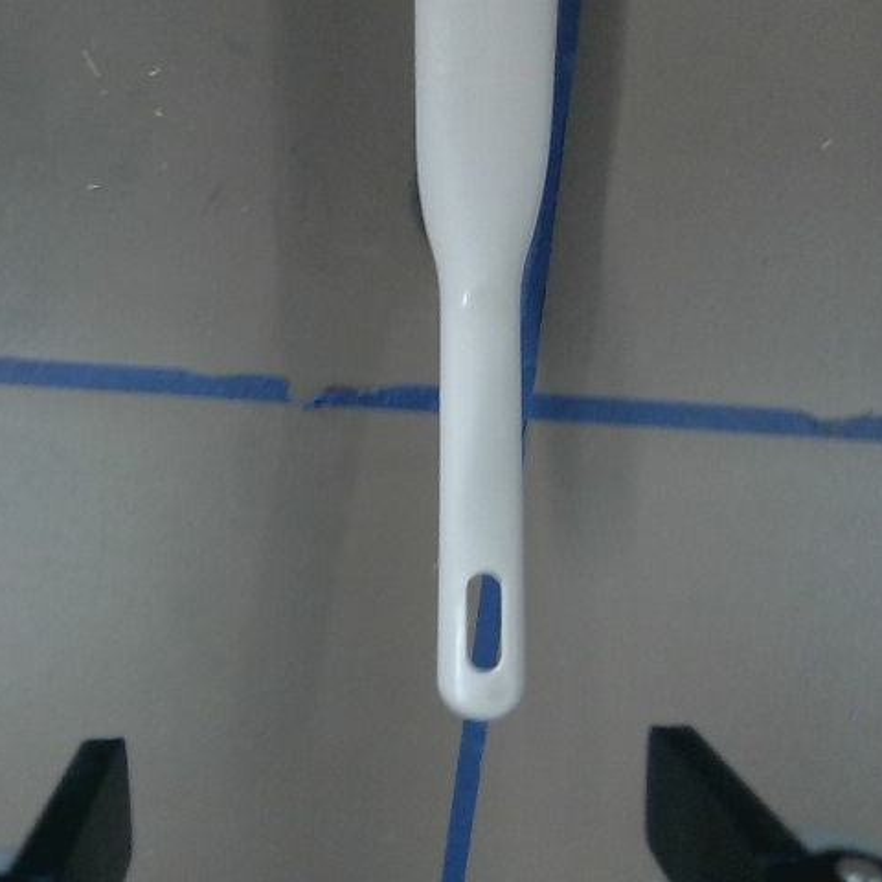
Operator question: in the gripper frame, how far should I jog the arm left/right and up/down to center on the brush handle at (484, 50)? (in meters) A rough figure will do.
0.03 m right; 0.16 m up
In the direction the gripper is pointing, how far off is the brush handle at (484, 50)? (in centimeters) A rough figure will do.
9 cm
